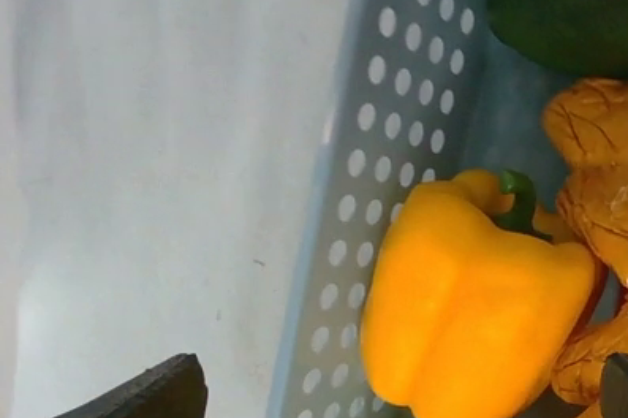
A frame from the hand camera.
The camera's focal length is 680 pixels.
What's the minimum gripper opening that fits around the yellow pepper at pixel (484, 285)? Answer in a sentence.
To fit around the yellow pepper at pixel (484, 285), the fingers should spread 6.4cm.

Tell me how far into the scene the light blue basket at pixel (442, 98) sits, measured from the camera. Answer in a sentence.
Looking through the camera, the light blue basket at pixel (442, 98) is about 24.9cm away.

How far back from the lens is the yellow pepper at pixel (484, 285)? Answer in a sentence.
The distance from the camera to the yellow pepper at pixel (484, 285) is 19.8cm.

